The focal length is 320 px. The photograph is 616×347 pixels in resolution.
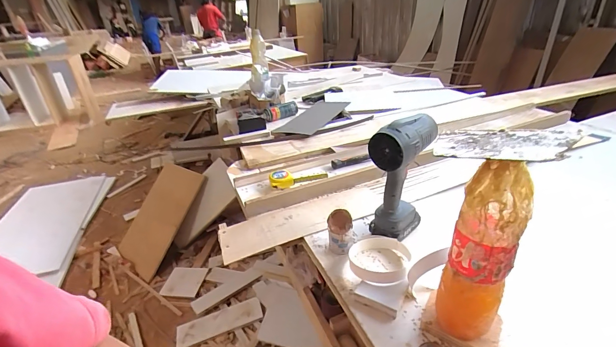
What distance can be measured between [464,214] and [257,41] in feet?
4.938

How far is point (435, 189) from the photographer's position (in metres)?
0.873

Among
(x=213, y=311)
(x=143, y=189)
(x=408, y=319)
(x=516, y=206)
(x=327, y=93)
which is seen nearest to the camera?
(x=516, y=206)

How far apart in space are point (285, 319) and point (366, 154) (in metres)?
0.822

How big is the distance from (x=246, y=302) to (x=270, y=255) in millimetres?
313

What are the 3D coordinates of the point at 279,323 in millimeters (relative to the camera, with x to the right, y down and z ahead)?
(-124, 647, 1362)

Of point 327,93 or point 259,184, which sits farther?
point 327,93

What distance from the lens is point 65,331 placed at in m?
0.245

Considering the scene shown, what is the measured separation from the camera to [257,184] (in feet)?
3.063

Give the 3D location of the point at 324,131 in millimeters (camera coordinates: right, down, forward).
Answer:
(66, -165, 1245)

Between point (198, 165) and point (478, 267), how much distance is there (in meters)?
2.630

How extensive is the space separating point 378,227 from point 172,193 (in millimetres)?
1673

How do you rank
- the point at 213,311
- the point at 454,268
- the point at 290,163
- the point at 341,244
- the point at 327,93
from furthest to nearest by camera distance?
the point at 327,93
the point at 213,311
the point at 290,163
the point at 341,244
the point at 454,268

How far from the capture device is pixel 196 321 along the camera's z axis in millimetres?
1458

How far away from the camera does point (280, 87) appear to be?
164.7 cm

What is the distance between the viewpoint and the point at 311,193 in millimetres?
892

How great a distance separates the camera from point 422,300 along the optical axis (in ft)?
1.870

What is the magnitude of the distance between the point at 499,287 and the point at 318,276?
51.4 centimetres

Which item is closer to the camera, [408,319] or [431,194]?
[408,319]

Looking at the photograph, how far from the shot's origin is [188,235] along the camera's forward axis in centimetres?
191.1

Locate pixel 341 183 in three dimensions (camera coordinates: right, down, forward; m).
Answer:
(0.097, 0.029, 0.912)

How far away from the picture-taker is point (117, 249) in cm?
203.9

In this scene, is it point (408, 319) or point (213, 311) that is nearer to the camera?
point (408, 319)
